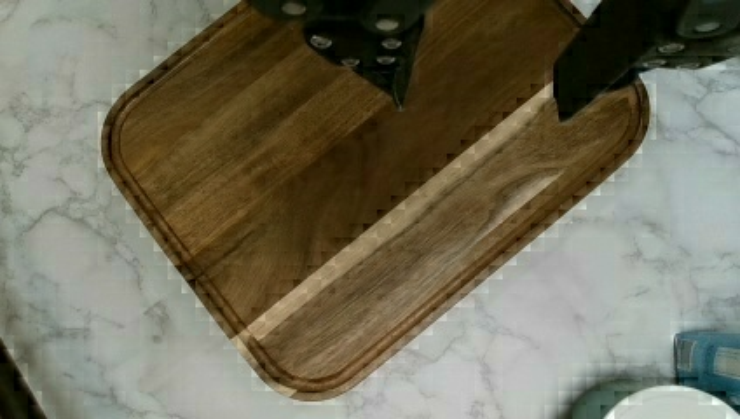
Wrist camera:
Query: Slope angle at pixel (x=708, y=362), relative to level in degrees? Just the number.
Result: 57
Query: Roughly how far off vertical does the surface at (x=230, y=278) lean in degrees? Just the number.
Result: 89
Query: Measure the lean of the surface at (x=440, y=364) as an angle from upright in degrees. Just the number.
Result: 90
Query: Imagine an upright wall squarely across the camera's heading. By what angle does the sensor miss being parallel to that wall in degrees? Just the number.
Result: 81
